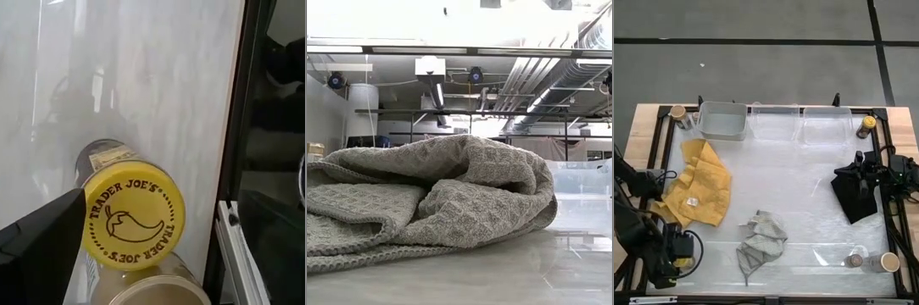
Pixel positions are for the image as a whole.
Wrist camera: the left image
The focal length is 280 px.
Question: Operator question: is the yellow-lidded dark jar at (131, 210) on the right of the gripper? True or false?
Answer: False.

